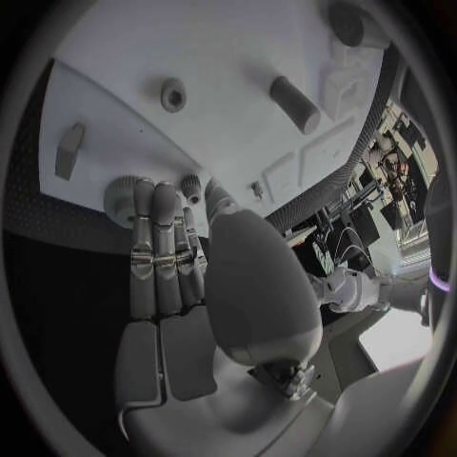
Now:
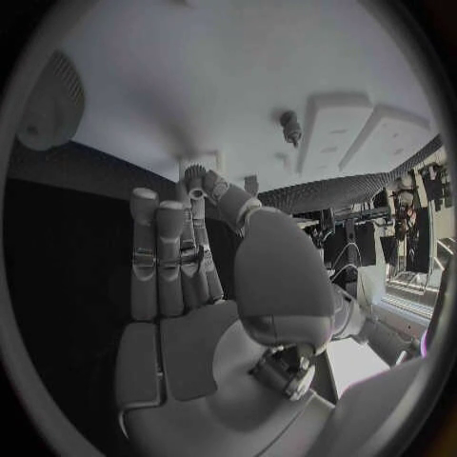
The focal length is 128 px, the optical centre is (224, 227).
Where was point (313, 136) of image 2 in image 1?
[271, 185]
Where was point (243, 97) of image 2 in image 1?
[231, 187]
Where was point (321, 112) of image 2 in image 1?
[269, 175]
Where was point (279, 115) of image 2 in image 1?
[250, 185]
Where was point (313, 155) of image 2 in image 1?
[277, 191]
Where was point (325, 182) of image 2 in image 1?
[298, 197]
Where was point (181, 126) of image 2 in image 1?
[203, 206]
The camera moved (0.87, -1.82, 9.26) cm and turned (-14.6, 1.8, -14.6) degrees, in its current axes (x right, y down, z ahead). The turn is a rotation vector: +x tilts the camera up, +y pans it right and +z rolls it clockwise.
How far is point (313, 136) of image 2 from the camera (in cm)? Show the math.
Same point in image 1: (271, 185)
Lens distortion: too large to triangulate
Depth by eye: about 8.5 cm
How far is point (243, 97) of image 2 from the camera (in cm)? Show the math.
Same point in image 1: (231, 187)
Lens distortion: too large to triangulate
Depth by eye: about 6.5 cm
